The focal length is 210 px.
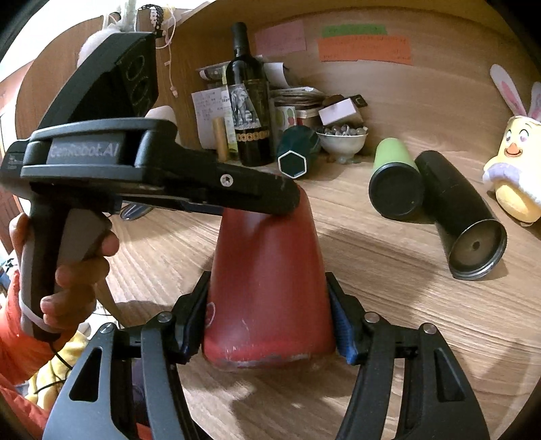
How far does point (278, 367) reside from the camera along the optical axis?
6.8cm

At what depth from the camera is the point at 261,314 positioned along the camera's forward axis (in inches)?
2.96

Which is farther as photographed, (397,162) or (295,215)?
(397,162)

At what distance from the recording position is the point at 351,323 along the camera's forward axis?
0.073m

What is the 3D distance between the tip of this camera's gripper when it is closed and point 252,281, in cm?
4.7

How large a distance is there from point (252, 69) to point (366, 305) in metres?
0.378

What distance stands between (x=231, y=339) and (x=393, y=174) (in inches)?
7.85

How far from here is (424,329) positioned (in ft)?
0.197

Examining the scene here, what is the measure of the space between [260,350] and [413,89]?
46.9 centimetres

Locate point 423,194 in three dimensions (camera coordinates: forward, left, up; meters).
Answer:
(0.168, -0.160, 0.031)

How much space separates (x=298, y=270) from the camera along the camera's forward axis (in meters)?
0.089

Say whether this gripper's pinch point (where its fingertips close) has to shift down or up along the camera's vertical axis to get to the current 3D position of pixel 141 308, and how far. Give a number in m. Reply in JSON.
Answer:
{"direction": "down", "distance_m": 0.033}

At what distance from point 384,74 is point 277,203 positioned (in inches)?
16.43

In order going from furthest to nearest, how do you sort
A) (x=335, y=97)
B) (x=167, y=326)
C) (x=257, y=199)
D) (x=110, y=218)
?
1. (x=335, y=97)
2. (x=110, y=218)
3. (x=257, y=199)
4. (x=167, y=326)

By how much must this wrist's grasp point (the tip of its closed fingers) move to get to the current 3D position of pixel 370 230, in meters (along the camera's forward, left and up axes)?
(0.065, -0.104, 0.031)

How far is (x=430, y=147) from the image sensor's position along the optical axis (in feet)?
1.006

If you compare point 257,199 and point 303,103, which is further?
point 303,103

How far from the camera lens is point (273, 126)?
380 millimetres

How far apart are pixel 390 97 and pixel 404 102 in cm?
3.2

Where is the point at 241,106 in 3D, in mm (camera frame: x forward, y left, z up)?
(322, 45, 208)

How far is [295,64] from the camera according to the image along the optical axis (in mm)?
389

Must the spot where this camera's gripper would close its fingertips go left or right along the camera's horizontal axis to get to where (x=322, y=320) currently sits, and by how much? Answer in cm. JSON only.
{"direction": "right", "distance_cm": 2.2}

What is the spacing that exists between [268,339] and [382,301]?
0.332ft

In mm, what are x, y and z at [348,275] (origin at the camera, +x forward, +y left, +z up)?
(152, -64, -40)

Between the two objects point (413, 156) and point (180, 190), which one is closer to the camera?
point (180, 190)

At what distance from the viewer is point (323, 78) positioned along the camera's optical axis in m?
0.372

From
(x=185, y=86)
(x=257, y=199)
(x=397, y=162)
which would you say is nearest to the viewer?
(x=257, y=199)
